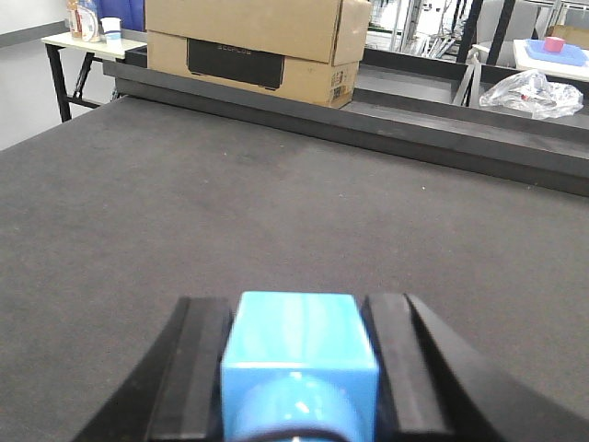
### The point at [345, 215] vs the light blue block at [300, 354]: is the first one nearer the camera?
no

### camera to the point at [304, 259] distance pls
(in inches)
26.9 in

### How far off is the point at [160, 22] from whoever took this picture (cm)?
109.8 cm

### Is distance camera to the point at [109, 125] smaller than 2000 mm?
yes

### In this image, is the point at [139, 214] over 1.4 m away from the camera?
no

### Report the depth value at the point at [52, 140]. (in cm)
95.7 cm

